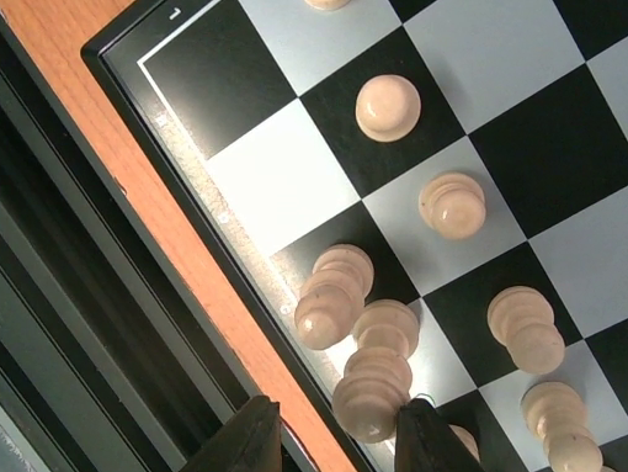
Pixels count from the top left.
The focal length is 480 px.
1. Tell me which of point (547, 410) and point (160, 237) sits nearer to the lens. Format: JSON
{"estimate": "point (547, 410)"}
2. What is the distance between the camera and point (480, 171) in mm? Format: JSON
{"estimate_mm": 122}
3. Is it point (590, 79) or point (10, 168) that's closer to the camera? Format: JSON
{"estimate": "point (590, 79)"}
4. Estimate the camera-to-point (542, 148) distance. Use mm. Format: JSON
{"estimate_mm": 118}
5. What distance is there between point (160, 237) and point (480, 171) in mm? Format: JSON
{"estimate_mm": 104}
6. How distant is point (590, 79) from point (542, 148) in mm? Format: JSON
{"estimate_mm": 19}
